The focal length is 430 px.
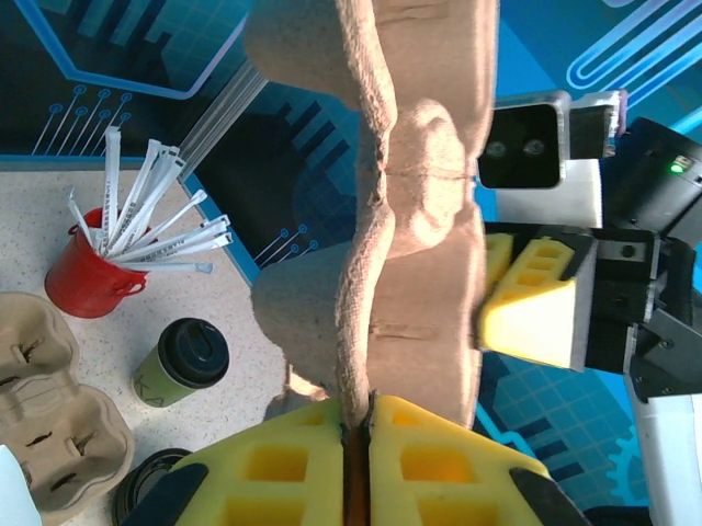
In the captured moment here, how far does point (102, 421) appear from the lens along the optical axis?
16.24 inches

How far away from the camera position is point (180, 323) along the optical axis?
1.644ft

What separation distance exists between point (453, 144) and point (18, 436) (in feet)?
1.423

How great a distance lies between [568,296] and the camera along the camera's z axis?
0.155m

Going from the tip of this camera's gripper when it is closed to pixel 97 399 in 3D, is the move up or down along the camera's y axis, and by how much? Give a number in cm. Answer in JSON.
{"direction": "down", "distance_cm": 10.1}

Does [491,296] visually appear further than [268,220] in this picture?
No

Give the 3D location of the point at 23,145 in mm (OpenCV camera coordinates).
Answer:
(-475, -170, 613)

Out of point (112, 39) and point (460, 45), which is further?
point (112, 39)

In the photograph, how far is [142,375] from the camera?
1.690ft

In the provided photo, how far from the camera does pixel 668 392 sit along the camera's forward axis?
0.898 ft

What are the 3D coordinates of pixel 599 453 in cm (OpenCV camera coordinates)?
(39.2, 30.1, 66.5)

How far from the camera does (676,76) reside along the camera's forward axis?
542 mm

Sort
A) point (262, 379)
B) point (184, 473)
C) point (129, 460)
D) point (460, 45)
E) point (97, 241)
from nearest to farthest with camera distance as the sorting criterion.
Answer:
point (184, 473) < point (460, 45) < point (129, 460) < point (97, 241) < point (262, 379)

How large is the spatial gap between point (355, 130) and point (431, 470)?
28.04 inches

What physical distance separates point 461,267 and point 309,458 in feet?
0.325

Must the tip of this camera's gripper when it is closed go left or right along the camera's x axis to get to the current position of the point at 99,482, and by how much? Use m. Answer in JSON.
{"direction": "left", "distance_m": 0.224}

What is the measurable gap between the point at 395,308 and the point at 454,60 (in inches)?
3.39

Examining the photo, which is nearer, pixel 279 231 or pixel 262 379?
pixel 262 379

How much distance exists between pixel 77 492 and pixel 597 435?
0.693m

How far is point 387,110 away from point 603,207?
0.226 m

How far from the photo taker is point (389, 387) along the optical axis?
0.165 m

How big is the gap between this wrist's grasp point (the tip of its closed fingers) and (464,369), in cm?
7.5

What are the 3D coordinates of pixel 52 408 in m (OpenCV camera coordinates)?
(-0.272, 0.133, 0.384)

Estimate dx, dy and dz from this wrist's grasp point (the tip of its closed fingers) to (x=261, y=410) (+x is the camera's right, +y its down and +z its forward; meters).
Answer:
(-0.141, 0.198, 0.573)

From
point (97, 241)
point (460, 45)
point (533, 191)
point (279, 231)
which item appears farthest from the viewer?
point (279, 231)

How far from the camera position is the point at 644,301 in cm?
19.1

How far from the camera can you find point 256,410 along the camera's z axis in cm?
65.8
